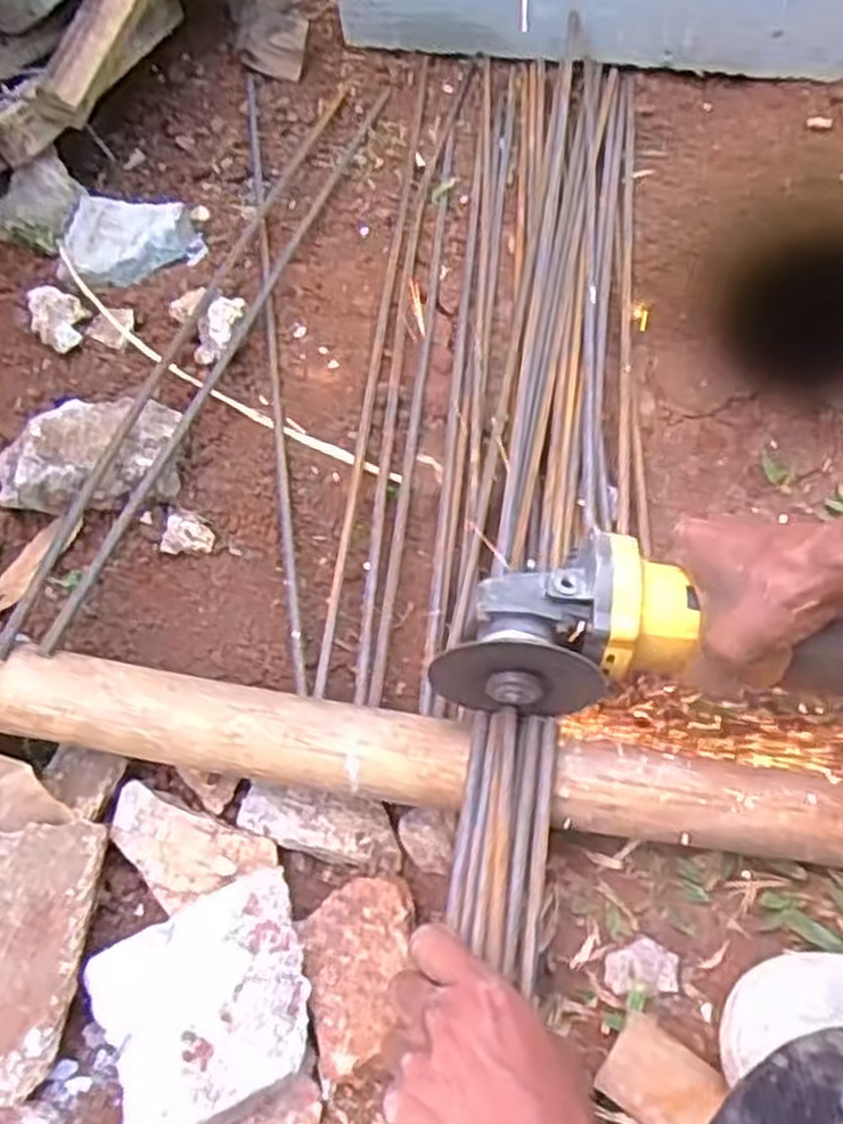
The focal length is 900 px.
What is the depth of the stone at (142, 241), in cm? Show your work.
Opposite edges: (62, 238), (206, 251)
Real span ≈ 12.5 cm
Span in pixels = √((206 - 62)² + (251 - 238)²) = 145 px
Depth = focal length · real span / span in pixels = 900 · 12.5 / 145 = 77.6 cm
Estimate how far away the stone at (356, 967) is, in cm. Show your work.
Opposite edges: (348, 881), (372, 1058)
Real span ≈ 9.4 cm
Span in pixels = √((372 - 348)² + (1058 - 881)²) = 179 px
Depth = focal length · real span / span in pixels = 900 · 9.4 / 179 = 47.3 cm
